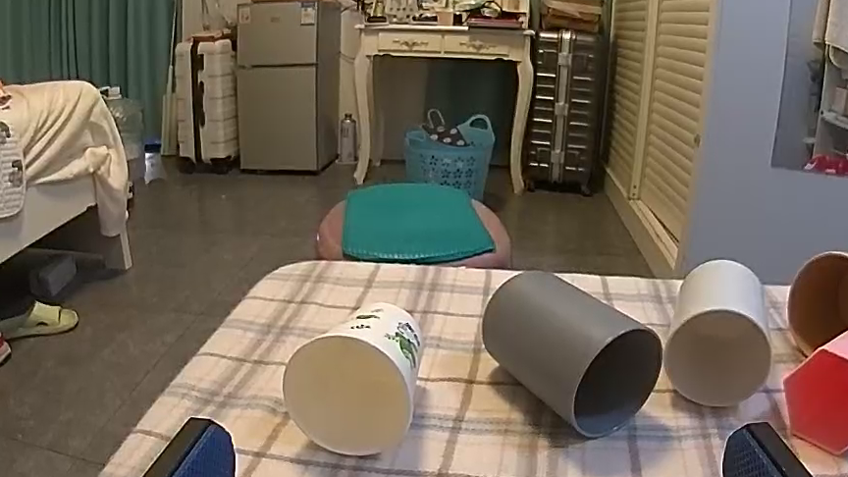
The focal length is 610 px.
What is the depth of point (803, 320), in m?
0.443
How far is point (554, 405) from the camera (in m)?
0.338
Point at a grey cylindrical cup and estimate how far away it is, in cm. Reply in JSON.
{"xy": [583, 355], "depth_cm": 31.8}
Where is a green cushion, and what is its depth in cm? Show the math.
Pixel: (408, 223)
Edge pixels: (344, 220), (482, 225)
Apparent span = √((482 - 344)² + (225 - 220)²) = 138 px
Physical span ≈ 18.7 cm
Depth = focal length × physical span / apparent span = 610 × 18.7 / 138 = 82.7 cm
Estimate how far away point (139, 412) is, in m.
1.081
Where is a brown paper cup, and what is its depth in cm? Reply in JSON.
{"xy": [839, 289], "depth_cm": 43.7}
